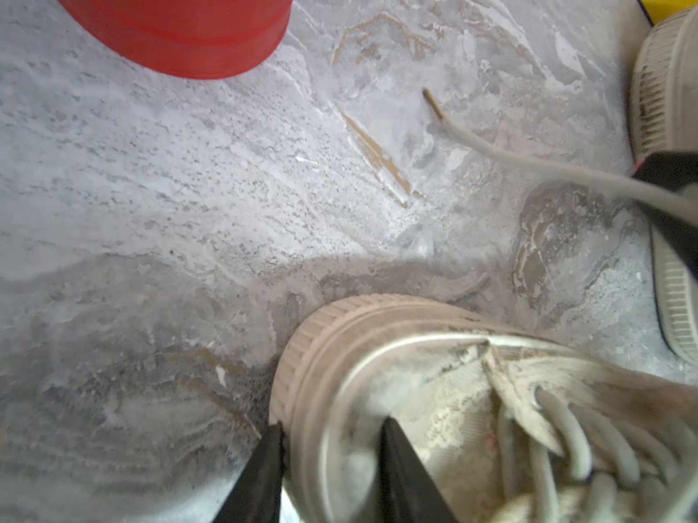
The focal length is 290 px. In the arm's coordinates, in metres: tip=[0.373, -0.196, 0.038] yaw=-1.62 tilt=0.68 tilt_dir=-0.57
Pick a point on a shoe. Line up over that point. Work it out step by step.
Shoe: at (546, 434)
Spot straight below the gripper: (331, 433)
Offset right in the image ≈ 0.070 m
Offset up in the image ≈ -0.003 m
Image right, in the arm's axes = (cos(yaw), sin(yaw)) = (cos(-1.62), sin(-1.62)) = (-0.049, -0.999)
Image up, in the arm's axes = (-sin(yaw), cos(yaw)) = (0.999, -0.049)
Move = offset right × image right + offset up × image up = 0.070 × (-0.049, -0.999) + (-0.003) × (0.999, -0.049) = (-0.006, -0.070) m
Goal = tip + move = (0.373, -0.196) + (-0.006, -0.070) = (0.367, -0.266) m
Distance to move = √((-0.006)² + (-0.070)²) = 0.070 m
Lined up to begin with (within 0.02 m)? 0.070 ≥ 0.02, so no
